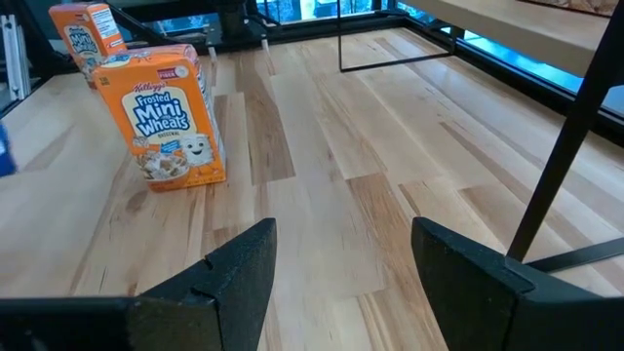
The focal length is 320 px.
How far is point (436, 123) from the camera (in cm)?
37.4
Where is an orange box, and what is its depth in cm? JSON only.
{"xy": [150, 79], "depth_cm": 24.5}
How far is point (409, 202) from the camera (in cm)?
27.6
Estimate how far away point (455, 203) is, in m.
0.271
